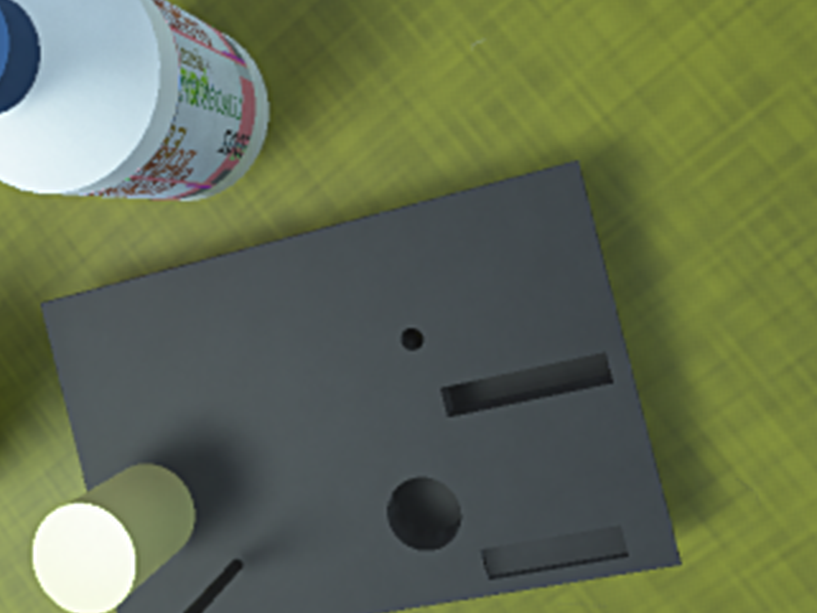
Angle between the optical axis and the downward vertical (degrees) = 10
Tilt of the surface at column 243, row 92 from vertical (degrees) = 0
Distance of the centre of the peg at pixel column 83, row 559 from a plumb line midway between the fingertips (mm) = 116
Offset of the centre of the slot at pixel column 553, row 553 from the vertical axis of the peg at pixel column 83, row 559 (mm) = 139
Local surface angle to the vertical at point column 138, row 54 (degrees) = 37
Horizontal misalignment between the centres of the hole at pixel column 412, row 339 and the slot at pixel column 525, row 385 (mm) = 39
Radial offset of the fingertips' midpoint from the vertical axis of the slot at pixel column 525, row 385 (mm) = 28
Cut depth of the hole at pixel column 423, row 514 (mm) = 20
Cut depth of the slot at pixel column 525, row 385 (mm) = 16
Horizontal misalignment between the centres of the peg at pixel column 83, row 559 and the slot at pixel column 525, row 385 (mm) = 139
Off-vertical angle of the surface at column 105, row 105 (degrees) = 36
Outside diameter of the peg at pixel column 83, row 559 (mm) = 34
